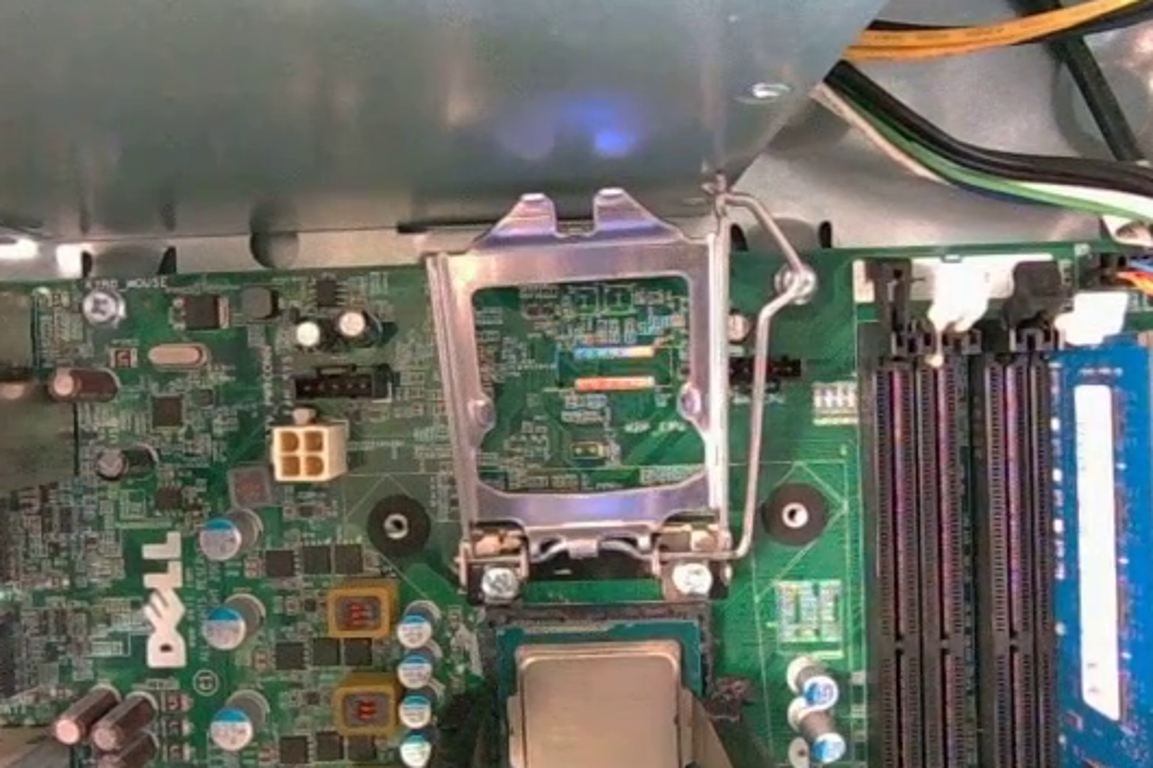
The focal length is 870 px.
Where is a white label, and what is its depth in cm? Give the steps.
Position in the image: (1097, 516)
Edge pixels: (1094, 385), (1101, 712)
Size in the image = sqrt((1101 - 1094)^2 + (712 - 385)^2) = 327 px
Physical size: about 5.3 cm
Distance from the camera = focal length * physical size / size in the image = 870 * 5.3 / 327 = 14.1 cm
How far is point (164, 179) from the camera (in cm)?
12.6
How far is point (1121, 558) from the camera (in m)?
0.135
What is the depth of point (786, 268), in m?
0.159
